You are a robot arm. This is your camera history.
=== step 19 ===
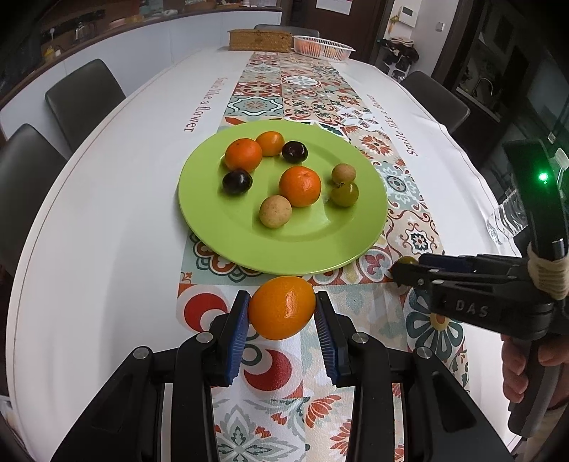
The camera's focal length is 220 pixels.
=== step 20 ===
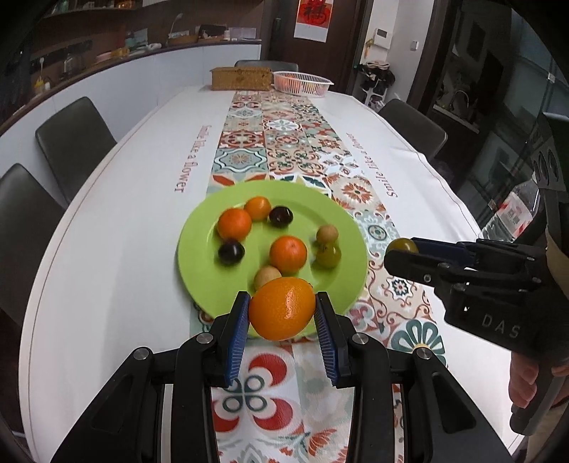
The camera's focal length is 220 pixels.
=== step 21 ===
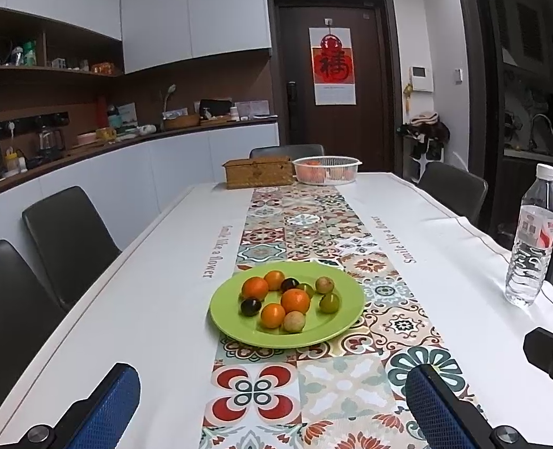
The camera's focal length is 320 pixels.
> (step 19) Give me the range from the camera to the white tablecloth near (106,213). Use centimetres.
19.3 centimetres.
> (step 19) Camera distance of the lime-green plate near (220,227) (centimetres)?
18.3 centimetres.
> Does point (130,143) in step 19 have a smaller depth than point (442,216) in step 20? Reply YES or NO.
YES.
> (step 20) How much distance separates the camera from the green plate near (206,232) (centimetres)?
25.0 centimetres.
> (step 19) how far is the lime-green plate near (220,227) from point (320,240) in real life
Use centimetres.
8.8 centimetres.
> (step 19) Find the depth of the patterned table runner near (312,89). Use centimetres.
40.9 centimetres.
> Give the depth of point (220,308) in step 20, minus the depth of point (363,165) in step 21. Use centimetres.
-246.7 centimetres.
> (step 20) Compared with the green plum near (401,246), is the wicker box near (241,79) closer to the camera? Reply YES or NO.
NO.
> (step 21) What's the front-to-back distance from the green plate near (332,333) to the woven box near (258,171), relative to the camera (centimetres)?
85.5 centimetres.
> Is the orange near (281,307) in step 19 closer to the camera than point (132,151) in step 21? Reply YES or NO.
YES.
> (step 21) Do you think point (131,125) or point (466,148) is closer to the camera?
Point (466,148).
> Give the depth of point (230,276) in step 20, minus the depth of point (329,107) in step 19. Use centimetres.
-13.2 centimetres.
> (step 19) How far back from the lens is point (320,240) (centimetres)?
18.9 centimetres.
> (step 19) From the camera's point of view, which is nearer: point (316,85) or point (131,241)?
Point (131,241).
